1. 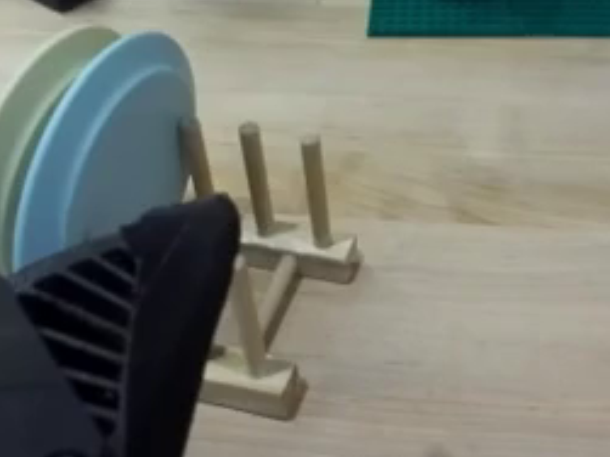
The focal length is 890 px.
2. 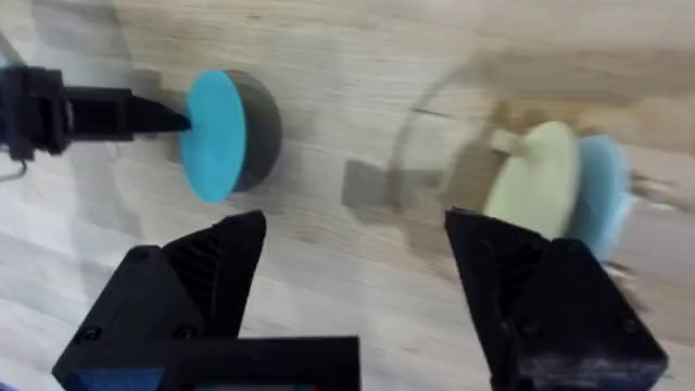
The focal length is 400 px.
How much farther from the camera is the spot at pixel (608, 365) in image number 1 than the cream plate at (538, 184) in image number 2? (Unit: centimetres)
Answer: 10.1 centimeters.
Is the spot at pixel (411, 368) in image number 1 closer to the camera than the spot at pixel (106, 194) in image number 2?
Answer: Yes.
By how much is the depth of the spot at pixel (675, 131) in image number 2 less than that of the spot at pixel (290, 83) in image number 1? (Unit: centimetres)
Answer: 21.2 centimeters.
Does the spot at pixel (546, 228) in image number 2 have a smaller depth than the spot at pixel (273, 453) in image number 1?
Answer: Yes.
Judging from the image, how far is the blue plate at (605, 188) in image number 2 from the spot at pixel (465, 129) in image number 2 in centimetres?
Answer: Approximately 12.9 centimeters.
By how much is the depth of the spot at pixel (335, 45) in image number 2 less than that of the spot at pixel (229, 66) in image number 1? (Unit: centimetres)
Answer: 17.0 centimeters.
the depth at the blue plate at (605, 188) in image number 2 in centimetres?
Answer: Approximately 20.0 centimeters.
